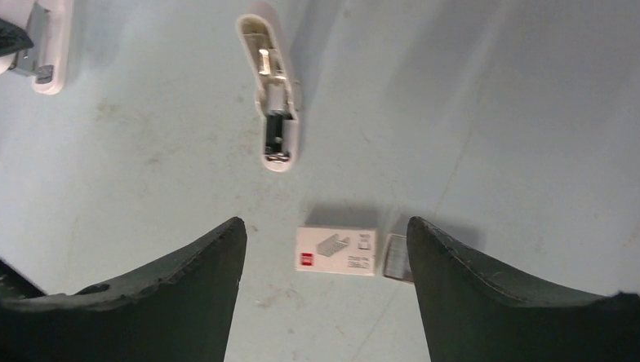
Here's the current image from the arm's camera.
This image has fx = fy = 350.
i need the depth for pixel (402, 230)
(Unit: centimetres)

24.3 cm

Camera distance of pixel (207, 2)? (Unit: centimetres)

29.2 cm

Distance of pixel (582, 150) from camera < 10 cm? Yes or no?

no

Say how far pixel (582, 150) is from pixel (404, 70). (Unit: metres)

0.128 m

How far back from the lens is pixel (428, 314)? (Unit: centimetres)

11.7 cm

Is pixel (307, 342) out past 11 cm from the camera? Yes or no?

yes

